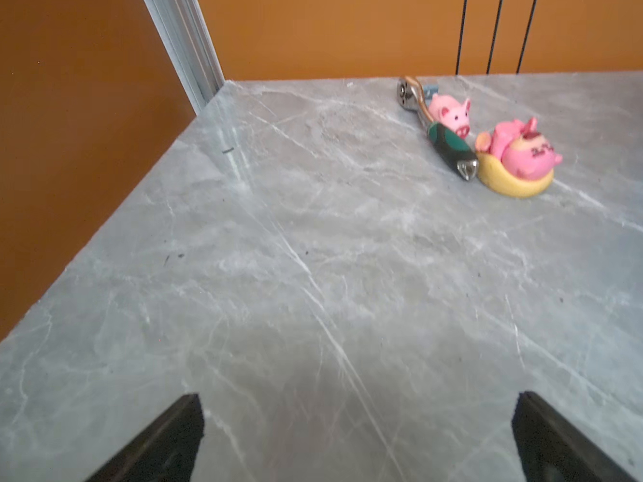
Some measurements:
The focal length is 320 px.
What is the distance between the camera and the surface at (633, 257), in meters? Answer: 0.184m
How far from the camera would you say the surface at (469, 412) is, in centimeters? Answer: 15.3cm
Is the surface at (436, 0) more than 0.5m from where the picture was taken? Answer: no
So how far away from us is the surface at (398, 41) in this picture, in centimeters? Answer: 37.7cm
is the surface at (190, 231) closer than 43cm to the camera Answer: yes
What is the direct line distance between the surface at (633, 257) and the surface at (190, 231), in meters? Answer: 0.312m
